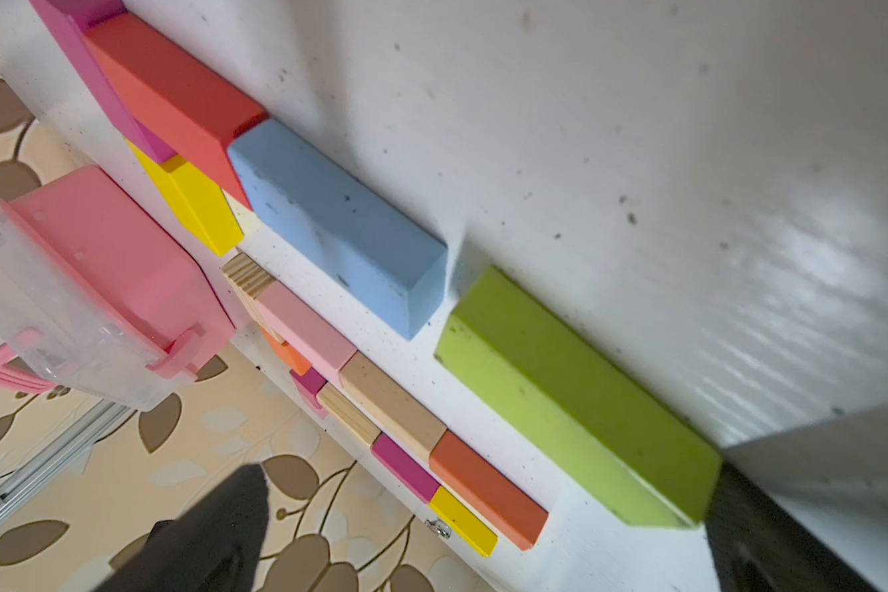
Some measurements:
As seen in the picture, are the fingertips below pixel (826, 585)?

no

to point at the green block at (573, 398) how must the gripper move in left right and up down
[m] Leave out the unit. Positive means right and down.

[+0.017, -0.024]

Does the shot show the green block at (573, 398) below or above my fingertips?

above

